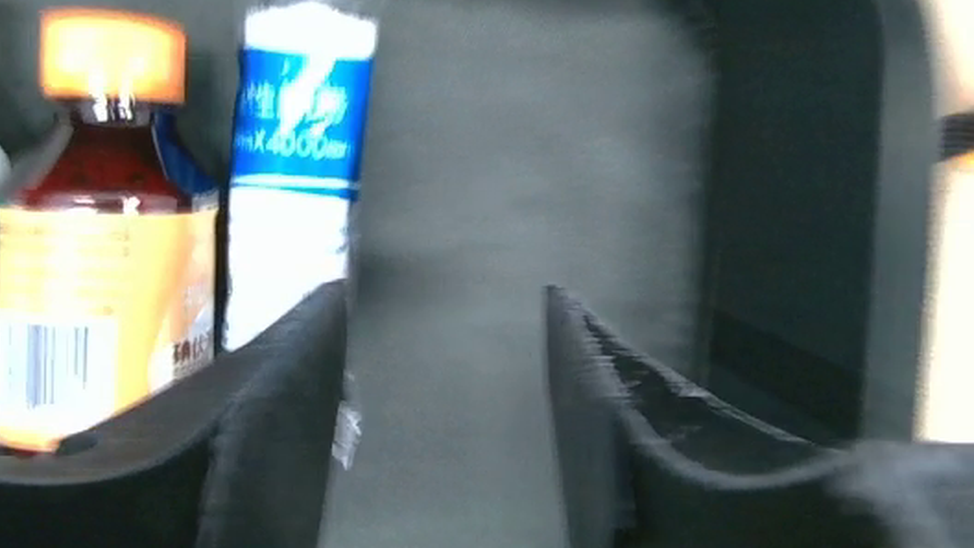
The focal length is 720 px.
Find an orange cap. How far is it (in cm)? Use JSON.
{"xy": [96, 50], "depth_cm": 14.1}
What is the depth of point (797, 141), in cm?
19.2
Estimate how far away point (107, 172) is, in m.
0.140
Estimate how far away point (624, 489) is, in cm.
7.5
